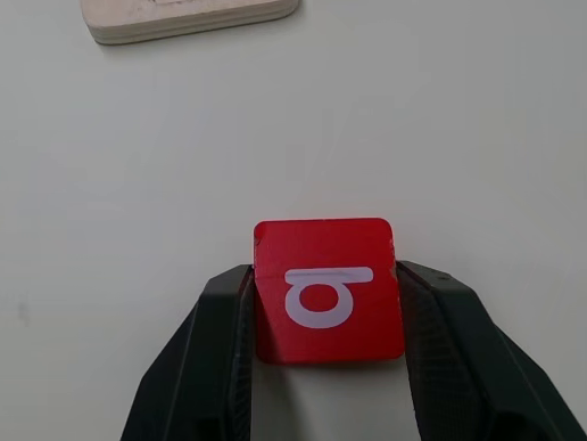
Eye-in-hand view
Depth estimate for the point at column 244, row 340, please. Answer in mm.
74 millimeters.
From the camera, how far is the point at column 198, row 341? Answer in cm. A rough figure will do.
7 centimeters.
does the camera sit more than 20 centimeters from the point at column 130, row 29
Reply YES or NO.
NO.
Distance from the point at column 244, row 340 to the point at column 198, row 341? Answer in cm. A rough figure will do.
1 centimeter.
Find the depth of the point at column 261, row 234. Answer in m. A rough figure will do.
0.10 meters.
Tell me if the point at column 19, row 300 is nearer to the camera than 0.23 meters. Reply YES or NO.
YES.
